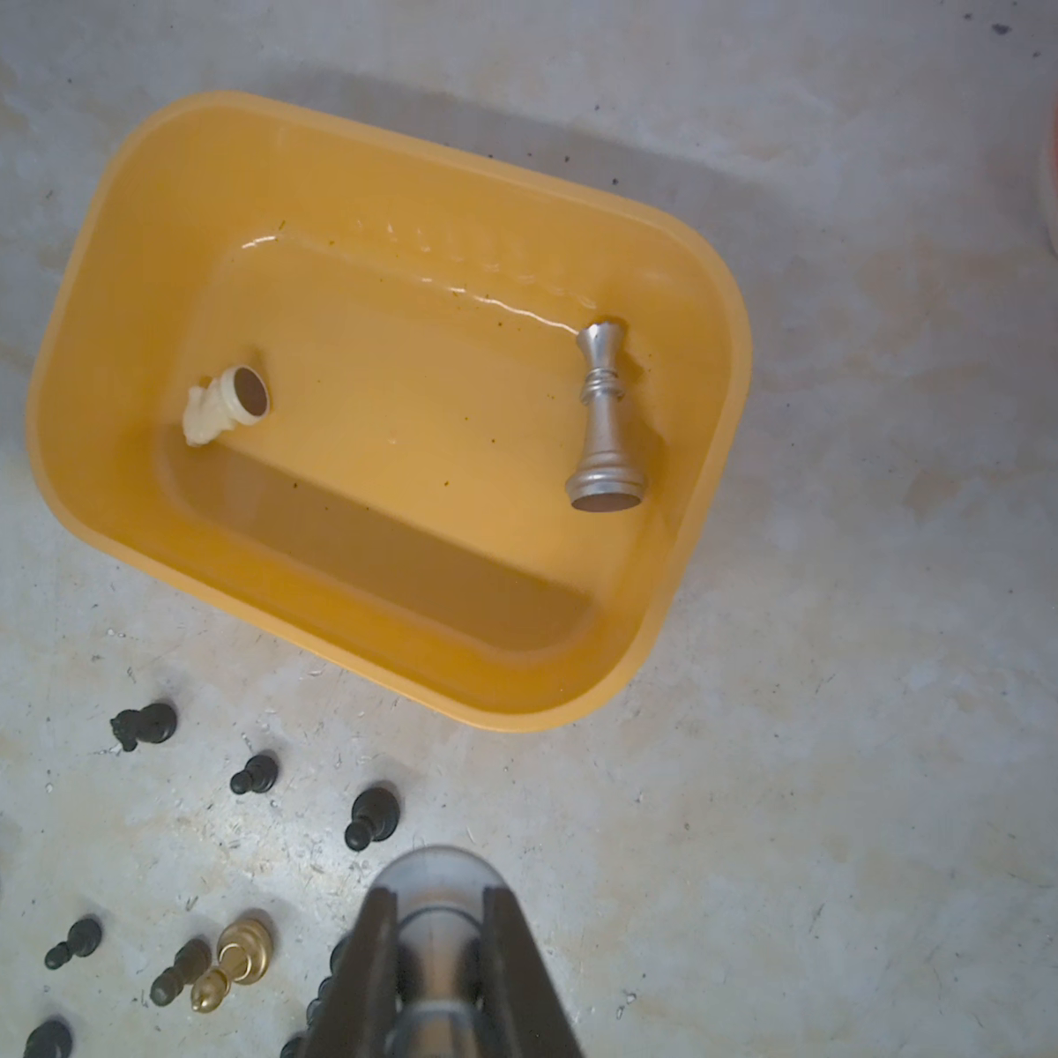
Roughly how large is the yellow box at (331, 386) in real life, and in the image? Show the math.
Actual size ≈ 24.4 cm
Opposite edges: (60, 291), (706, 517)
Size in pixels = √((706 − 60)² + (517 − 291)²) = 684 px
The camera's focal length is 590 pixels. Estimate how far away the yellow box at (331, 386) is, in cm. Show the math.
Distance = focal length × actual size / size in pixels = 590 × 24.4 / 684 = 21.0 cm
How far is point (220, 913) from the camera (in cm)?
27.6
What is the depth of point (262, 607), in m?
0.209
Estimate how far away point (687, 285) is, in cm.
20.5
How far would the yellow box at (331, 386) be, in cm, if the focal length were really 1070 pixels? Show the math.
Distance = focal length × actual size / size in pixels = 1070 × 24.4 / 684 = 38.2 cm
